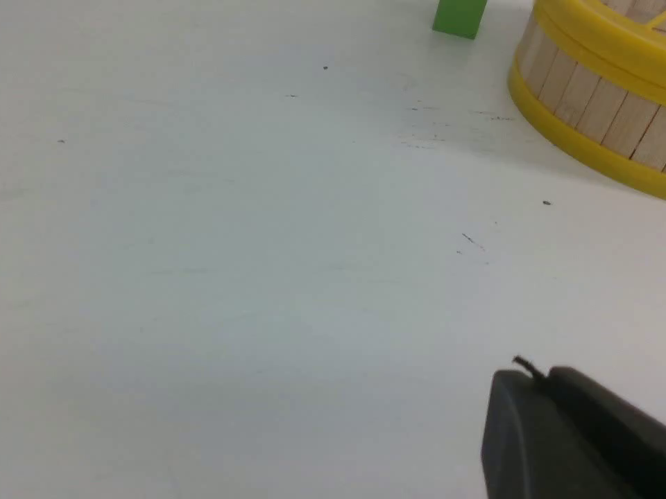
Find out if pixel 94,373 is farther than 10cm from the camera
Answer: yes
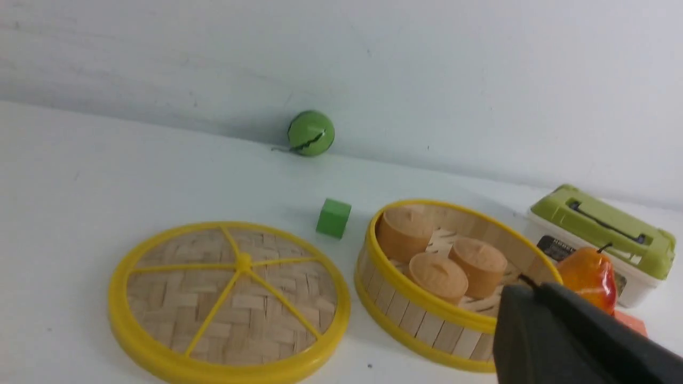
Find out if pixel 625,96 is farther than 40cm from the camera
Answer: yes
